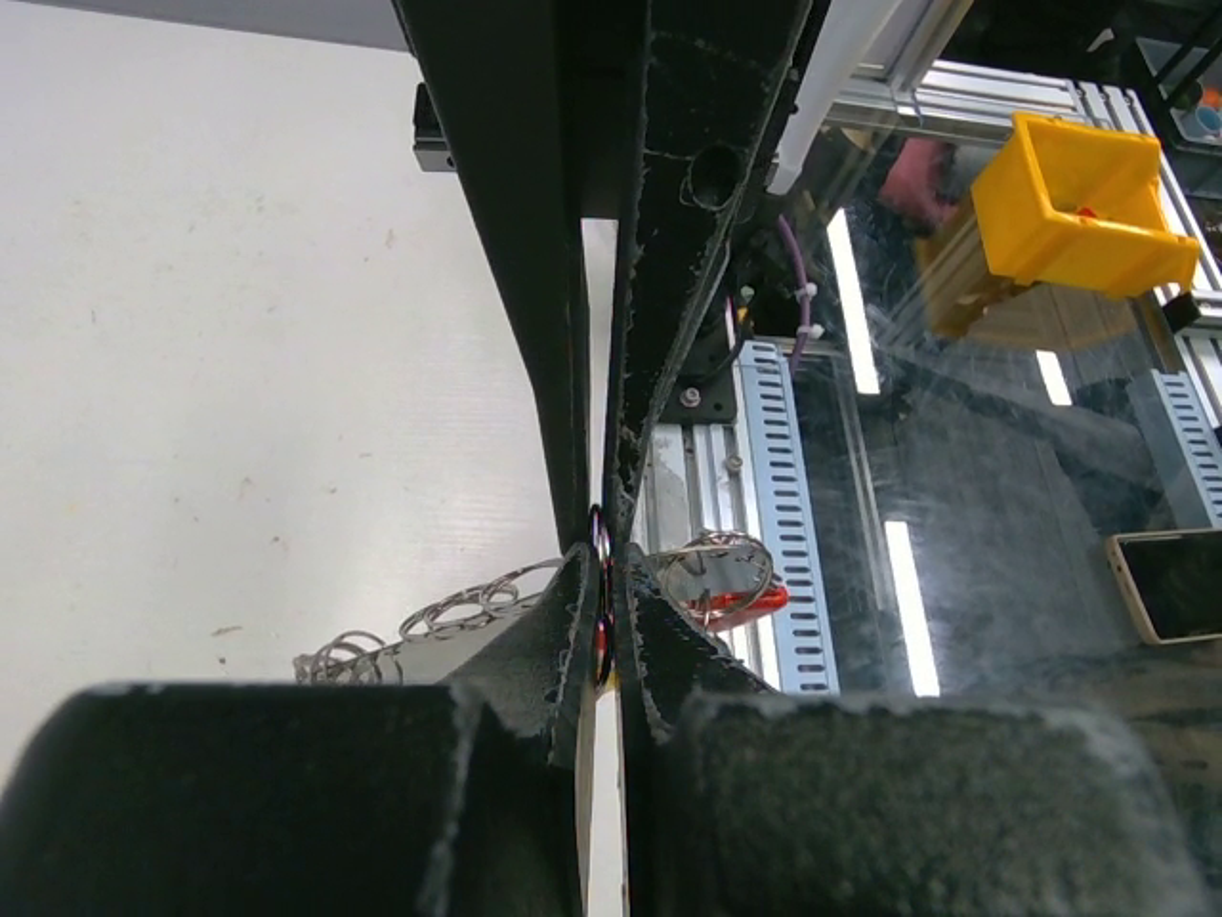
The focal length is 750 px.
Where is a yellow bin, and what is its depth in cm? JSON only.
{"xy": [1072, 237], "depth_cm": 58.4}
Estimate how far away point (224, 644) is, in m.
0.409
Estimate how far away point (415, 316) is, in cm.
51.8
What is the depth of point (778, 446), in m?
0.530
